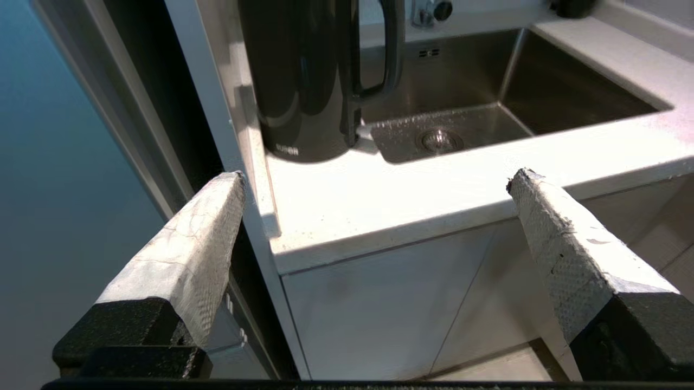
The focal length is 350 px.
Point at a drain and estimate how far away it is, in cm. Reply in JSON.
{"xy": [437, 140], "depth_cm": 86.3}
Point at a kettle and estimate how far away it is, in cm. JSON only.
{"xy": [300, 31], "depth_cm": 35.2}
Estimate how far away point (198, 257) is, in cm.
9.2
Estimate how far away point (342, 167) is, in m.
0.47
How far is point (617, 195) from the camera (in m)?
0.53
